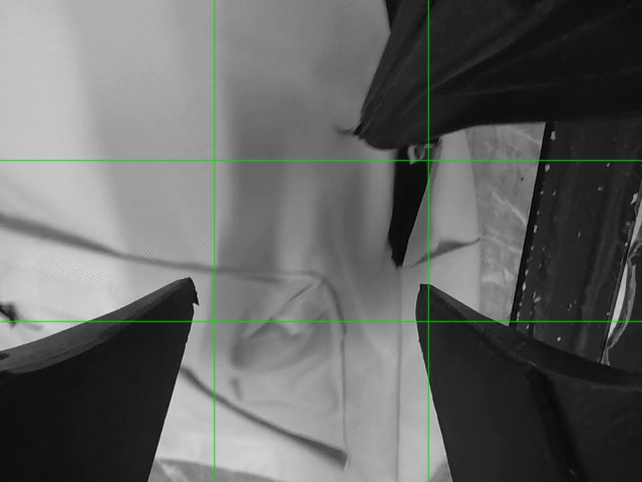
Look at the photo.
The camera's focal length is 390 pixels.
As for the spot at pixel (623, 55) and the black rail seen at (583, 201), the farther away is the black rail seen at (583, 201).
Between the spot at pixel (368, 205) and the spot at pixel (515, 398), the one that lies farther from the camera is the spot at pixel (368, 205).
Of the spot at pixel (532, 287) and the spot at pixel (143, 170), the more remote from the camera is the spot at pixel (532, 287).
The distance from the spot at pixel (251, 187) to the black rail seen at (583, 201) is twenty-three centimetres.
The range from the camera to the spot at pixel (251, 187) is sixteen centimetres.
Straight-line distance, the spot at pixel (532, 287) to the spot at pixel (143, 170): twenty-six centimetres.
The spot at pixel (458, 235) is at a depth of twenty centimetres.
